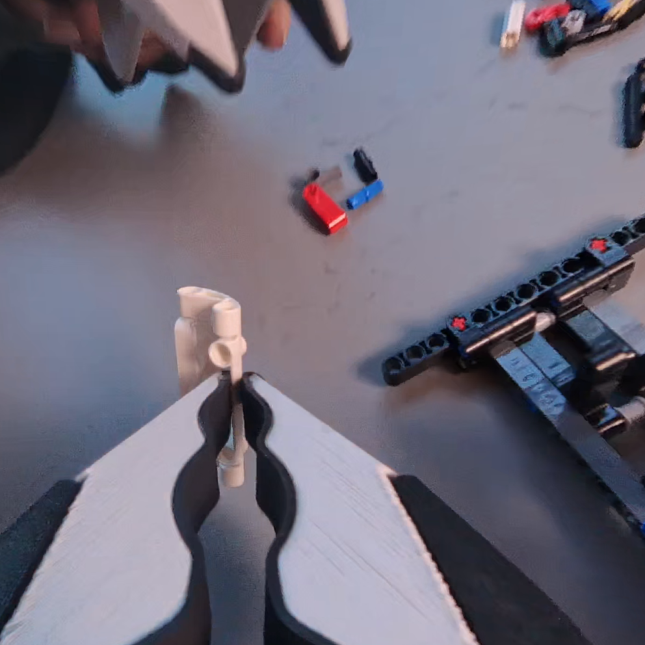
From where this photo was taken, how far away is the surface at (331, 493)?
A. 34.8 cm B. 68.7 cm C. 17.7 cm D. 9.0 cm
D
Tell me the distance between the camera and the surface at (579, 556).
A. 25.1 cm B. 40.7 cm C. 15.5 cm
C
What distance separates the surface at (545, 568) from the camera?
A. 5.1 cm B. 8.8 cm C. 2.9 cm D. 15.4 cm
D
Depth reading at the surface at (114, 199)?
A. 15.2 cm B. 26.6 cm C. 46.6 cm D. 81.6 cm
B
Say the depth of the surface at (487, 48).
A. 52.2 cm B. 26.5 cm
B
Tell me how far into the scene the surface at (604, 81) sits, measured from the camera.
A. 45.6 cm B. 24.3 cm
B
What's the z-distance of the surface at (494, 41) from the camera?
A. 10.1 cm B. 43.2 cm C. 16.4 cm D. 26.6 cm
D
